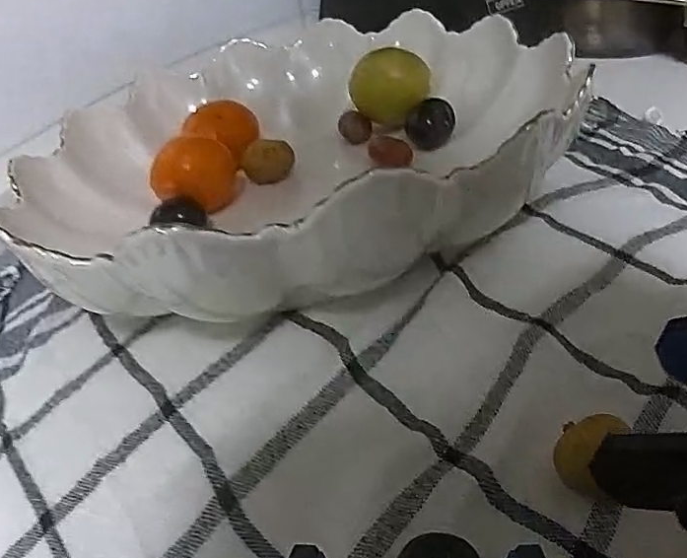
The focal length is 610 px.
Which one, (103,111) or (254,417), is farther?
(103,111)

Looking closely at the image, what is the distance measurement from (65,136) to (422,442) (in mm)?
272

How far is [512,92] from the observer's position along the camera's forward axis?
304mm

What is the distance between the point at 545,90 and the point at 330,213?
0.526ft

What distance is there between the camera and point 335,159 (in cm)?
33.9

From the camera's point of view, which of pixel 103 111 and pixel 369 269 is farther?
pixel 103 111

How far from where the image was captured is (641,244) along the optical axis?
9.32 inches

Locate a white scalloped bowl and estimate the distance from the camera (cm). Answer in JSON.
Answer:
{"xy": [275, 250], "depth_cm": 17.7}

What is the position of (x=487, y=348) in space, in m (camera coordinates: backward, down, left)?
(-0.200, 0.023, -0.049)

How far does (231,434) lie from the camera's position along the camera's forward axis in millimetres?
194

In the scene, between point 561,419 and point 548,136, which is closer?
point 561,419

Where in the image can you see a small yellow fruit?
[576,453]

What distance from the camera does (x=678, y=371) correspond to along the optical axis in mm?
134

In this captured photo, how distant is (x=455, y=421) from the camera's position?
0.583 feet

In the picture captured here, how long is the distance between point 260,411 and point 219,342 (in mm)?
45

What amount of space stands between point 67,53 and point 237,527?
351 mm

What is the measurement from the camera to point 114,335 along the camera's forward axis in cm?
25.7

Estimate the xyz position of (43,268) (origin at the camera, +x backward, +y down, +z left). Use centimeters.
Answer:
(-19.5, -0.8, 10.5)

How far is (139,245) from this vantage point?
16.9 cm
